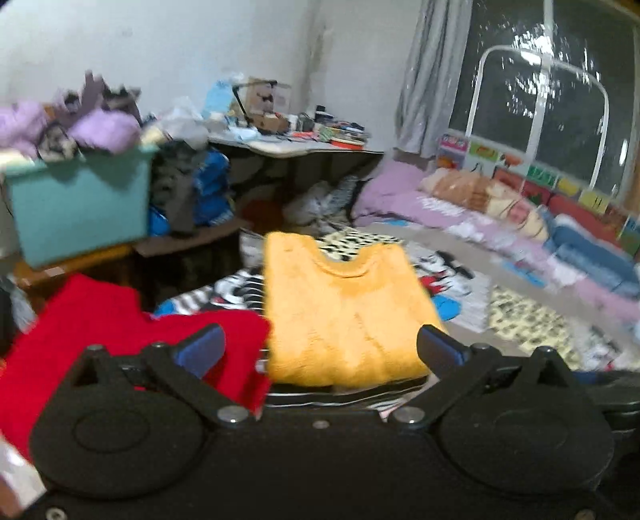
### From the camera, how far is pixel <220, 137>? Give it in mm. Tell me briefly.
Roughly 1122 mm.

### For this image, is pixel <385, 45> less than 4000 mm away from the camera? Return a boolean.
True

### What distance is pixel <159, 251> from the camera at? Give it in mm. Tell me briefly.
The camera is 866 mm from pixel <159, 251>.

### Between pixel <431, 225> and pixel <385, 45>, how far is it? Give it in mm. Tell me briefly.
Somewhere around 1232 mm.

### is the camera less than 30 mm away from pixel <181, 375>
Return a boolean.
False

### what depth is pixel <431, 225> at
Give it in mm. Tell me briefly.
About 1176 mm.

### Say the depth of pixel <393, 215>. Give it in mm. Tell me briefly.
Looks like 1278 mm.

